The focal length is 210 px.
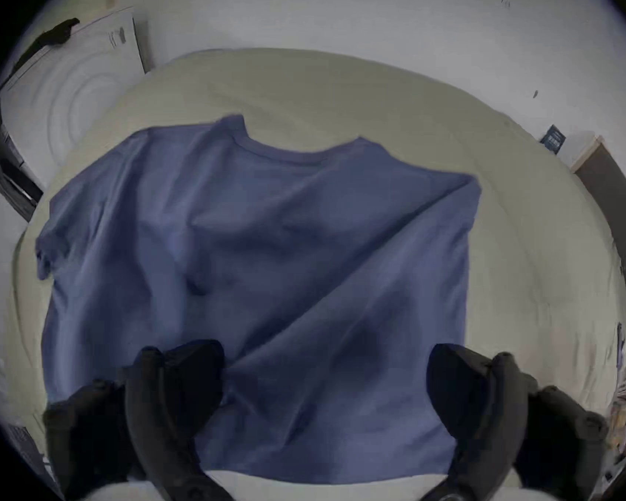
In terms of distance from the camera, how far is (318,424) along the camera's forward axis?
0.098 metres

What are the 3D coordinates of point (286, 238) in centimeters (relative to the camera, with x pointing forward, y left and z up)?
(15.0, 1.9, 0.9)

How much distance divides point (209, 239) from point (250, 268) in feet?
0.131

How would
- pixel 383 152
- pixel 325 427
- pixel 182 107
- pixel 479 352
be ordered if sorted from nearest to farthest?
pixel 325 427 < pixel 479 352 < pixel 383 152 < pixel 182 107

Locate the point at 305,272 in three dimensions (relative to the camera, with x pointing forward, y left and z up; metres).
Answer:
(0.139, 0.005, -0.015)

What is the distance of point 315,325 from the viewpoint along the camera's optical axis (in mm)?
124

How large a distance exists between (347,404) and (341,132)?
0.258 metres

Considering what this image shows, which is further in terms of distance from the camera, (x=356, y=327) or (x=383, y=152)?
(x=383, y=152)

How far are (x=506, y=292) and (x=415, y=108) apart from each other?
0.330 metres

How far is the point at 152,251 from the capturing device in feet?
0.452

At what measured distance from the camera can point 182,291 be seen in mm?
128

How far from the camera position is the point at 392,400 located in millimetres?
106

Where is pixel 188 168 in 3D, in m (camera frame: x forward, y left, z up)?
(0.168, 0.118, 0.077)

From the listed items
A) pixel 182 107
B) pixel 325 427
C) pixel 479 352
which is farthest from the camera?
pixel 182 107

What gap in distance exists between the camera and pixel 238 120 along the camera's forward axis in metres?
0.207

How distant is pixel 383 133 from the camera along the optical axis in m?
0.227

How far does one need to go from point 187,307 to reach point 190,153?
14.6 cm

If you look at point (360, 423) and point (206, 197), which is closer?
point (360, 423)

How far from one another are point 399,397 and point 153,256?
0.669 ft

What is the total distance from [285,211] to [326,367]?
113 mm

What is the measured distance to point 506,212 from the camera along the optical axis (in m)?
0.193

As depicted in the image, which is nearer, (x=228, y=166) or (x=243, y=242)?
(x=243, y=242)

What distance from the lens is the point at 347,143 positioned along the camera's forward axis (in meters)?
0.207
